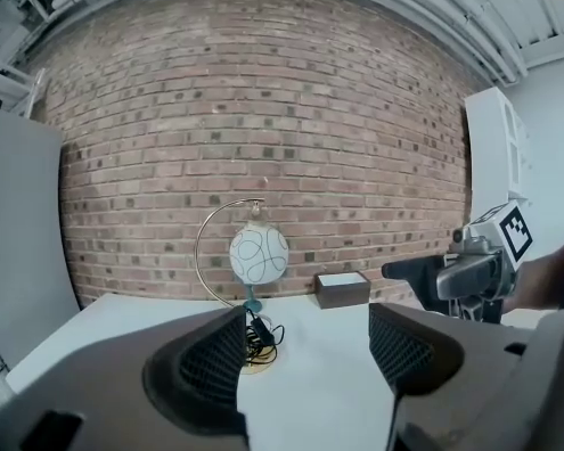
distance from camera to the spot at [264, 286]	69.3 cm.
distance from camera to the spot at [194, 84]	54.3 cm.
distance from camera to the spot at [335, 261]	71.2 cm.
distance from camera to the spot at [357, 380]	29.4 cm.
distance from camera to the spot at [227, 290]	67.9 cm.
distance from camera to the spot at [193, 268]	65.2 cm.
